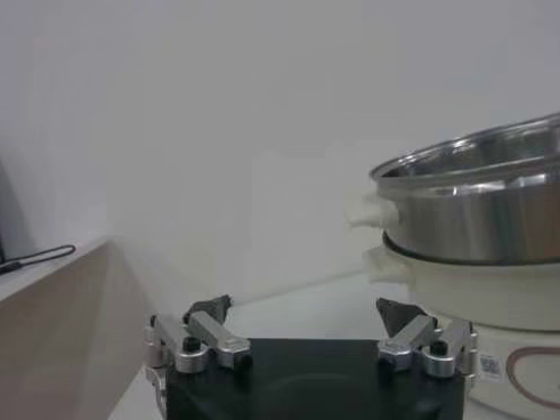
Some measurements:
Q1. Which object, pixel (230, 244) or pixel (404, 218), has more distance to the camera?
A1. pixel (230, 244)

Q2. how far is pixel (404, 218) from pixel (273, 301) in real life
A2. about 45.7 cm

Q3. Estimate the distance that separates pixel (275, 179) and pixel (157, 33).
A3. about 34.8 cm

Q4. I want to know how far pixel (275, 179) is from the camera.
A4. about 73.4 cm

